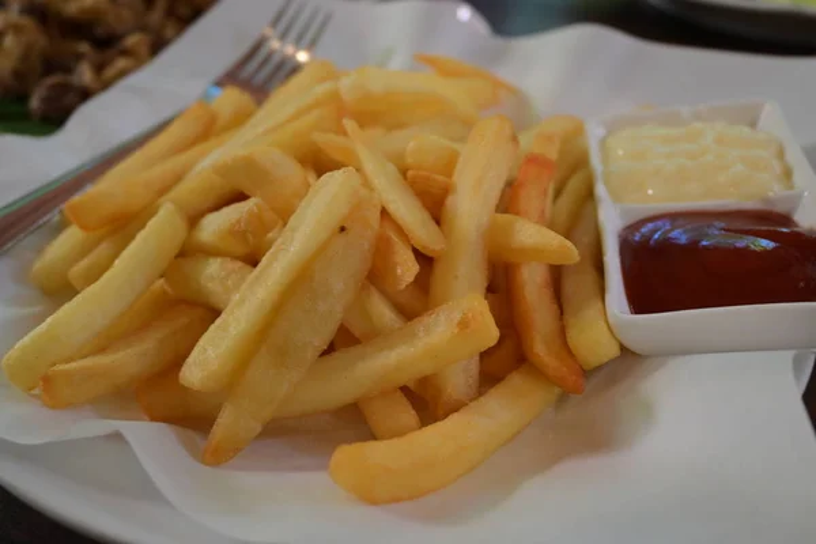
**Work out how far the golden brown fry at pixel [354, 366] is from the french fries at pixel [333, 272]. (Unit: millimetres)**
22mm

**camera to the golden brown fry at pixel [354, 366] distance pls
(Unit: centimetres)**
26.1cm

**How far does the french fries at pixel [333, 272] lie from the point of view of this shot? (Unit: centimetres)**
26.1cm

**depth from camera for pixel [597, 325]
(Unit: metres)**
0.274m

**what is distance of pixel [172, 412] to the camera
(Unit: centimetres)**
27.2cm

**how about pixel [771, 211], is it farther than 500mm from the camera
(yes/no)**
no

